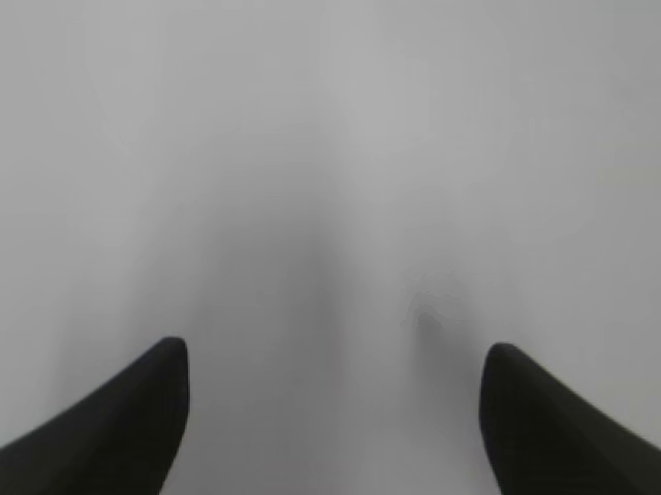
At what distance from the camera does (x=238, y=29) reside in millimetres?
261

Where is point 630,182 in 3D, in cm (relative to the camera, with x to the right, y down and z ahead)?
(12.3, -2.1, 21.1)

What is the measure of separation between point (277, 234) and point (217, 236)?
0.025m

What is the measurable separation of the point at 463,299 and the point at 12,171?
0.207m

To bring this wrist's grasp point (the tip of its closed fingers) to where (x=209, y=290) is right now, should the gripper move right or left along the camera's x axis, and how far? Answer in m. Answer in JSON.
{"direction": "left", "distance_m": 0.052}

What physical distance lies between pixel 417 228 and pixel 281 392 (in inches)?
3.31

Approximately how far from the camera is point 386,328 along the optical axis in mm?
193

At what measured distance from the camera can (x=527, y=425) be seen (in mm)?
96

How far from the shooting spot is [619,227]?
0.204 m

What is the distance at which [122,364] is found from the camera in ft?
0.637

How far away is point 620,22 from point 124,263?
0.255 metres

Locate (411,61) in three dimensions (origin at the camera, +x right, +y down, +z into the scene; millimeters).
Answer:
(37, -83, 245)

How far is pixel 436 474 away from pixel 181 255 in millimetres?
128

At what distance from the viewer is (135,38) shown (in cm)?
26.2

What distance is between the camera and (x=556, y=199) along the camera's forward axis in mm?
210

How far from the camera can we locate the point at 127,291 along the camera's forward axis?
0.206 metres

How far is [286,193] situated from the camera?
220mm

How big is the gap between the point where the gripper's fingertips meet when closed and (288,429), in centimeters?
7.4

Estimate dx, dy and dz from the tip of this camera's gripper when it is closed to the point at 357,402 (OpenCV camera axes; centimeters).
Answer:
(0.6, 2.9, 6.3)

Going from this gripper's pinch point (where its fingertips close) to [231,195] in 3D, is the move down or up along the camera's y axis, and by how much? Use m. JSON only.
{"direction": "up", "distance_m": 0.049}

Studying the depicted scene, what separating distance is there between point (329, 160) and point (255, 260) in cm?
5.6

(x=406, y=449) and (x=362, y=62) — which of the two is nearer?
(x=406, y=449)

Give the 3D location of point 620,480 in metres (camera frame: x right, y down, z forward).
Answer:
(0.039, 0.034, 0.069)
